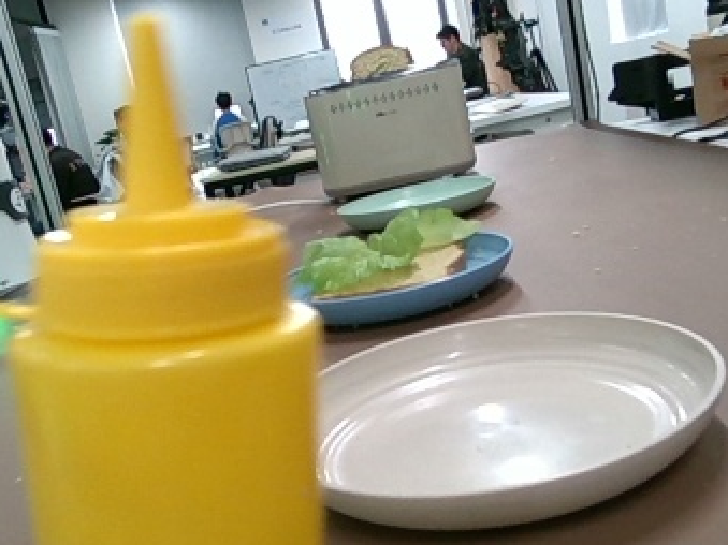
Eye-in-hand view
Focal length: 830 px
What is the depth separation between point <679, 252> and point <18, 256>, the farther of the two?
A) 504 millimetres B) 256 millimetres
A
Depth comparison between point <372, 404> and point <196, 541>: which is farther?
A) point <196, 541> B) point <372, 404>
B
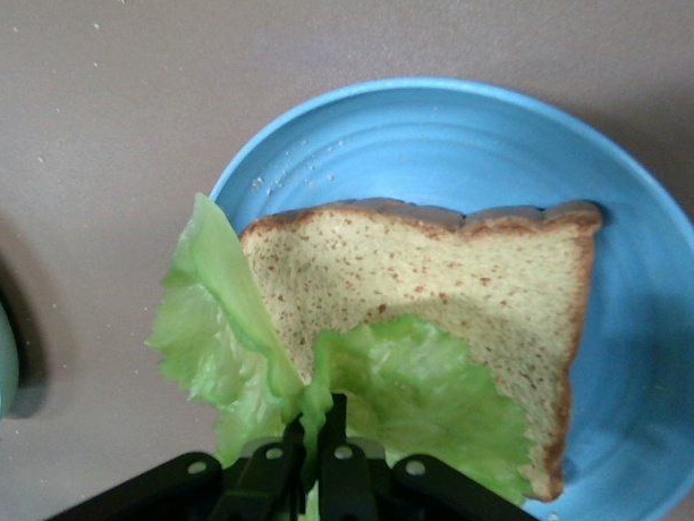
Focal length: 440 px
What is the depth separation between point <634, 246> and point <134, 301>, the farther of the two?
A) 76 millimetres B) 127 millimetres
B
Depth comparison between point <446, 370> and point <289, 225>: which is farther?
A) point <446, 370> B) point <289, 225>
B
